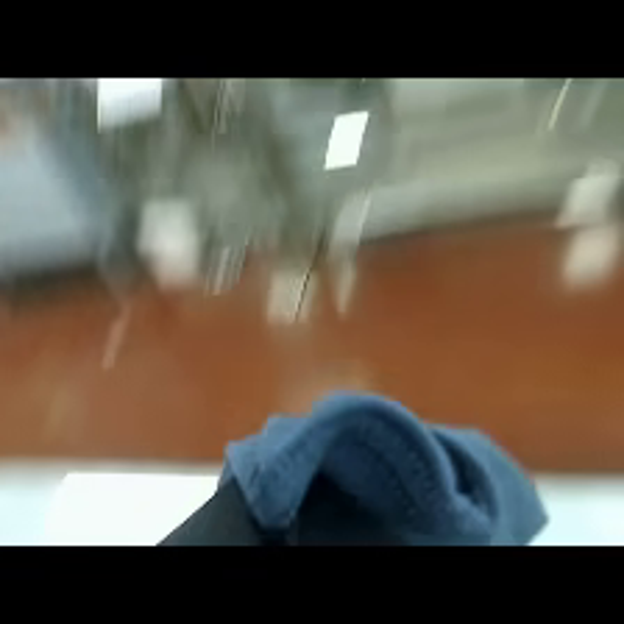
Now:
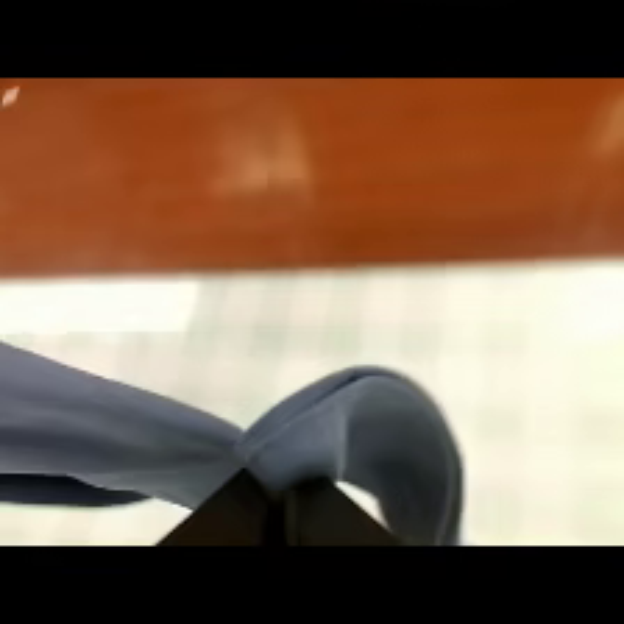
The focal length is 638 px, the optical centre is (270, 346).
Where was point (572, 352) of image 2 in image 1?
out of view
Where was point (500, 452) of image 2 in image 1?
out of view
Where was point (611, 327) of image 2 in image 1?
out of view
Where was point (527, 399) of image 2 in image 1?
out of view
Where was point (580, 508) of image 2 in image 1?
out of view
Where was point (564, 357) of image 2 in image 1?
out of view
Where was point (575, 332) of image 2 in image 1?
out of view
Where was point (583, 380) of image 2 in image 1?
out of view
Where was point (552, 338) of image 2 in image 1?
out of view
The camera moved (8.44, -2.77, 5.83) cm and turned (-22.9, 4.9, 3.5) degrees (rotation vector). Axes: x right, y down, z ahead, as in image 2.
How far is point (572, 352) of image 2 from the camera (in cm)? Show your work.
Match in image 1: out of view, so can't triangulate
Depth by eye: about 54.9 cm
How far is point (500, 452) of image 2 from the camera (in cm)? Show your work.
Match in image 1: out of view, so can't triangulate
Depth by eye: about 53.3 cm
